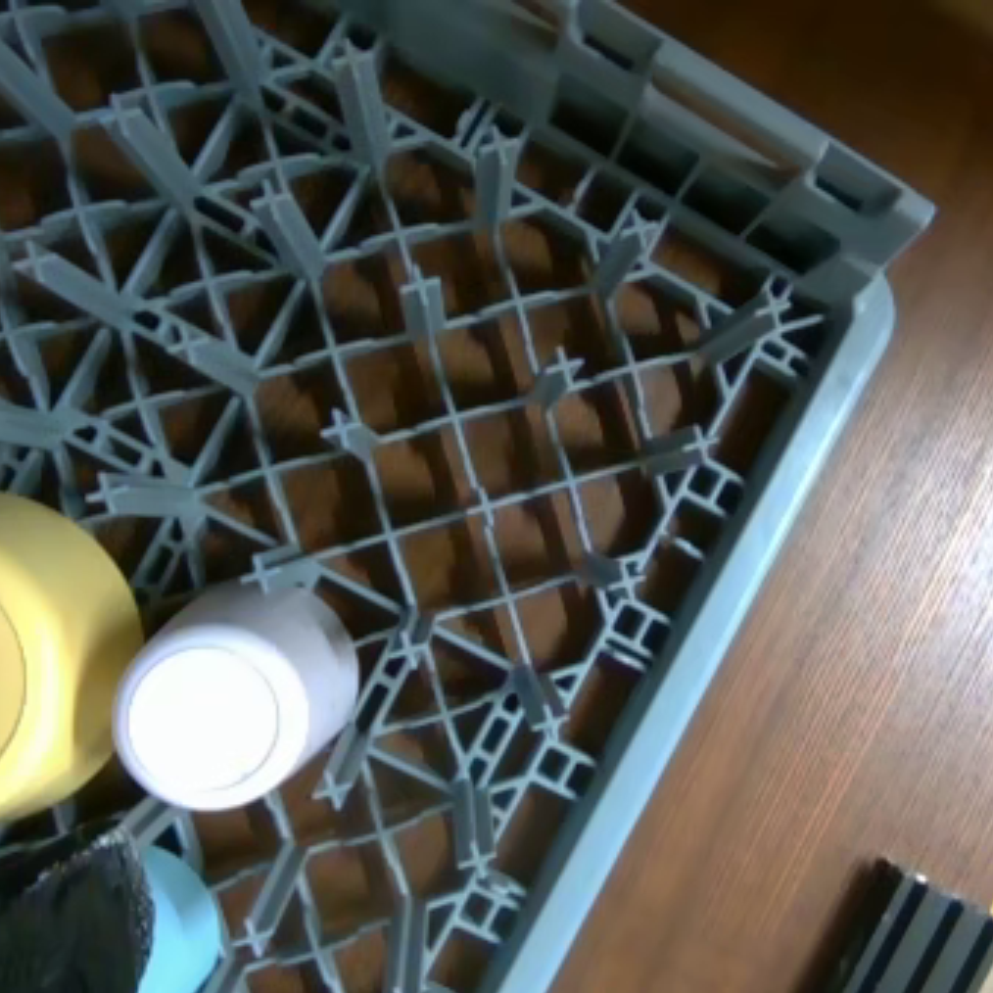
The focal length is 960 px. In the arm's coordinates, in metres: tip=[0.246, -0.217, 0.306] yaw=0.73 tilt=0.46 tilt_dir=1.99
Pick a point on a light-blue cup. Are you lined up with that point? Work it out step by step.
Light-blue cup: pixel (183, 953)
Where the gripper would land: (488, 617)
Gap right in the image ≈ -0.108 m
Gap up in the image ≈ -0.114 m
Image right, in the arm's axes = (cos(yaw), sin(yaw)) = (cos(0.73), sin(0.73)) = (0.745, 0.667)
Image up, in the arm's axes = (-sin(yaw), cos(yaw)) = (-0.667, 0.745)
Move = gap right × image right + gap up × image up = -0.108 × (0.745, 0.667) + (-0.114) × (-0.667, 0.745) = (-0.004, -0.157) m
Target = tip + move = (0.246, -0.217) + (-0.004, -0.157) = (0.242, -0.374) m
Distance to move = √((-0.004)² + (-0.157)²) = 0.157 m
Lined up (within 0.02 m)? 0.157 ≥ 0.02, so no
